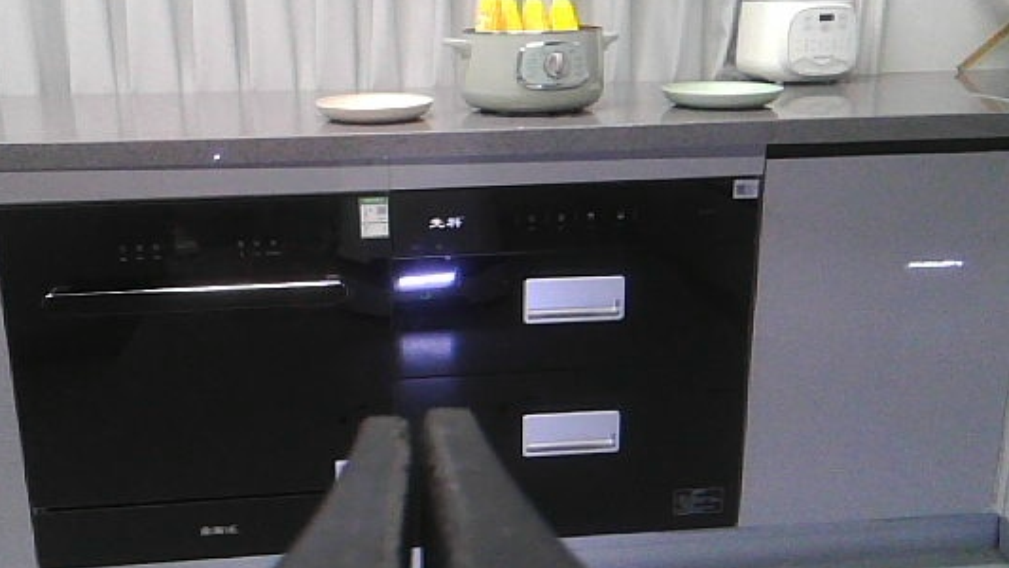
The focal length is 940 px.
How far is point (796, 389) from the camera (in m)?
1.58
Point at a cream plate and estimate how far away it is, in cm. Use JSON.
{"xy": [373, 108], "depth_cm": 146.3}
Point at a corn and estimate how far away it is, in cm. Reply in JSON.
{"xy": [525, 10], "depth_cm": 167.0}
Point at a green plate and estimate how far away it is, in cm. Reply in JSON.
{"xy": [720, 97], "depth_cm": 154.3}
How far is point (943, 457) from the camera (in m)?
1.64
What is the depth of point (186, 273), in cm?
143.8
